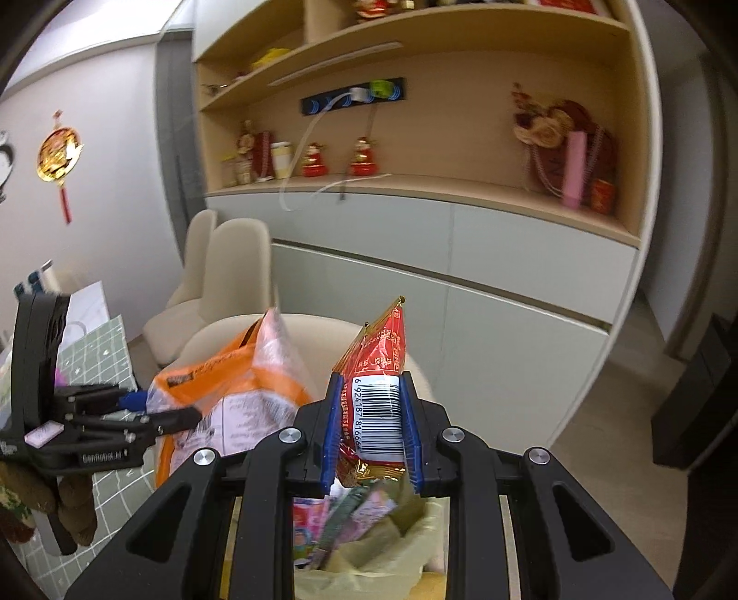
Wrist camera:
Operator: what depth is the red snack wrapper at (376,369) at
(in inches) No need to be exact. Digits only.
Robot: 5
Operator: I need to know which is nearer the camera, the surface at (437,339) or the bin at (415,531).
Robot: bin at (415,531)
Operator: Given the surface at (555,300) and the surface at (189,434), return the one farther from the camera.
Robot: surface at (555,300)
Operator: Please tell me whether the surface at (514,201) or the surface at (463,154) is farther from the camera.
Robot: surface at (463,154)
Operator: Check whether the distance from the camera to the surface at (395,495) is below 4.2 inches.
Robot: No.
Operator: Is the surface at (440,79) at less than 11 inches from the camera?
Robot: No.
